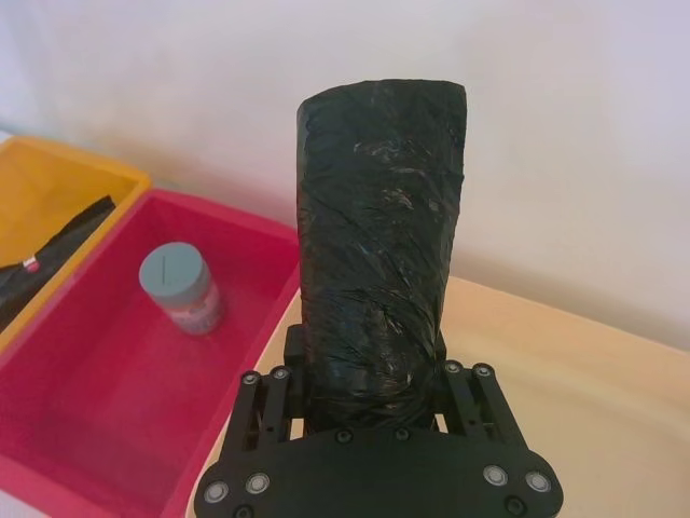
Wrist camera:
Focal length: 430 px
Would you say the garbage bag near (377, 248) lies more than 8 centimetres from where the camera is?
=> Yes.
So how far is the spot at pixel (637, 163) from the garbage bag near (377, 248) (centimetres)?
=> 19.5 centimetres.
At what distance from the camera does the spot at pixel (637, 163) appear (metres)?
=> 0.234 metres.
